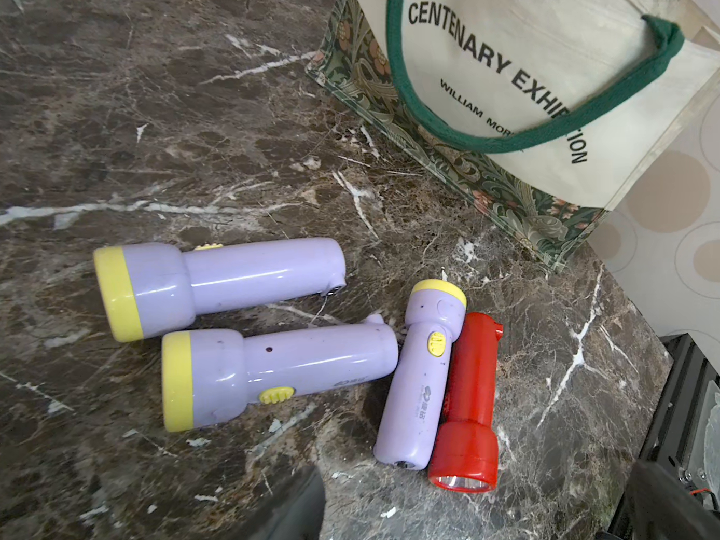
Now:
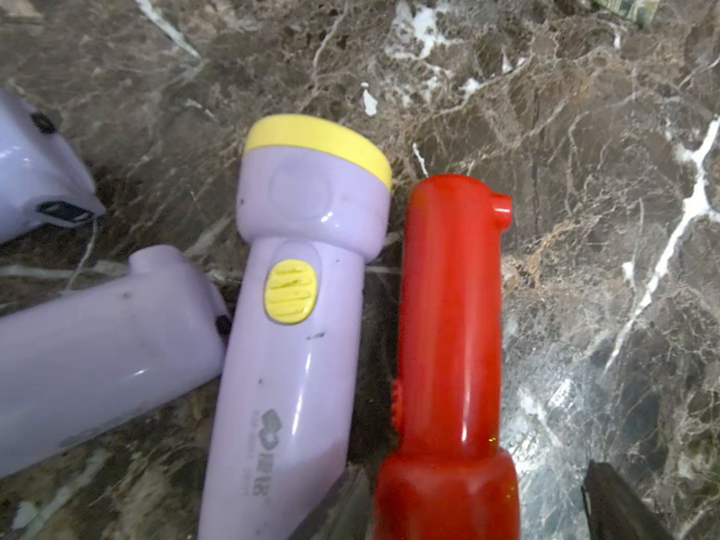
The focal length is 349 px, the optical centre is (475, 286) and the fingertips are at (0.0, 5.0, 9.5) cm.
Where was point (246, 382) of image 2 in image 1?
[418, 373]
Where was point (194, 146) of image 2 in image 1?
[371, 275]
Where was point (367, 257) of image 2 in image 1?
[454, 339]
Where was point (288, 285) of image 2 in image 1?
[437, 340]
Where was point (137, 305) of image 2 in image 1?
[382, 334]
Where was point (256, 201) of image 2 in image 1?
[430, 308]
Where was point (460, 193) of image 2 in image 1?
[483, 321]
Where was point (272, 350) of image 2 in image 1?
[429, 364]
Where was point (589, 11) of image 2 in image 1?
[535, 261]
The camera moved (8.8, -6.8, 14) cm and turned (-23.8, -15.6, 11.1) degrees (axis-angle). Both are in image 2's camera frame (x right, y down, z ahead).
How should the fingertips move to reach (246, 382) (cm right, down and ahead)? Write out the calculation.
Same point in image 1: (418, 373)
Lens distortion: small
Corrected for the turn = (418, 373) rotated by (23.8, 15.6, -11.1) degrees = (518, 226)
Parallax in x = 518 - 246 = 272 px
Pixels from centre = 518 - 475 = 43 px
Depth = (focal length * move right - pixels from centre * move ahead) / parallax = (349 * 8.8 - 43 * 14) / 272 = (3071.2 - 602) / 272 = 2469.2 / 272 = 9.1 cm
Right of the camera: about -6.0 cm
Down from the camera: about 2.3 cm
Offset = (right, down, depth) - fingertips = (-6.0, 2.3, 9.1) - (0.0, 5.0, 9.5) = (-6.0, -2.7, -0.4) cm
Would the fingertips close on that exact spot? no
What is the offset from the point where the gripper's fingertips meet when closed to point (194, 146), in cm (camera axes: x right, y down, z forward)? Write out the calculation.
Same point in image 1: (371, 275)
Lens distortion: small
Corrected for the turn = (371, 275) rotated by (23.8, 15.6, -11.1) degrees = (450, 136)
Parallax in x = 450 - 194 = 256 px
Pixels from centre = 450 - 475 = -25 px
Depth = (focal length * move right - pixels from centre * move ahead) / parallax = (349 * 8.8 - (-25) * 14) / 256 = (3071.2 - (-350)) / 256 = 3421.2 / 256 = 13.4 cm
Right of the camera: about -10.8 cm
Down from the camera: about -5.1 cm
Offset = (right, down, depth) - fingertips = (-10.8, -5.1, 13.4) - (0.0, 5.0, 9.5) = (-10.8, -10.1, 3.9) cm
Would the fingertips close on that exact spot? no
